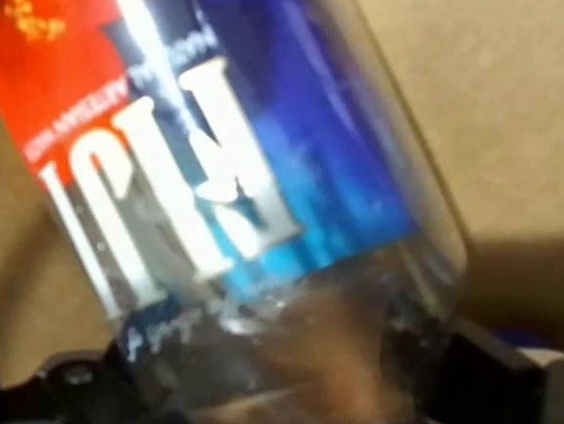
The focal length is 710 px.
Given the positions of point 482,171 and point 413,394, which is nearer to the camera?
point 413,394

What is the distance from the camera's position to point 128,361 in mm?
115

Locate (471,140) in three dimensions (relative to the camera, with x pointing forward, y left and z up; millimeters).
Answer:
(207, -50, 19)

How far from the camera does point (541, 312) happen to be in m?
0.223

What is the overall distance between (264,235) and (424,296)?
31mm

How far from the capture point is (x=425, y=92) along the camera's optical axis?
205 millimetres

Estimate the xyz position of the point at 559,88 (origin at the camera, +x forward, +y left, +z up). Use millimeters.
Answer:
(194, -67, 30)

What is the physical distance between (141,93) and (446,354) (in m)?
0.076

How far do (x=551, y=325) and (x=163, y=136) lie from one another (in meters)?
0.158

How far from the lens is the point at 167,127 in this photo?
10.5cm

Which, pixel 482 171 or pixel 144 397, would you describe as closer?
pixel 144 397

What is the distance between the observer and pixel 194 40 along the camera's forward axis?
104mm

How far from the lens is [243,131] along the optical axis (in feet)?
0.351

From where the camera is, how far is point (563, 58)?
7.51 inches

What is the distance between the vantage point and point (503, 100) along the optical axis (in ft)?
0.656

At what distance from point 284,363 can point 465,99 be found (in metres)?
0.116
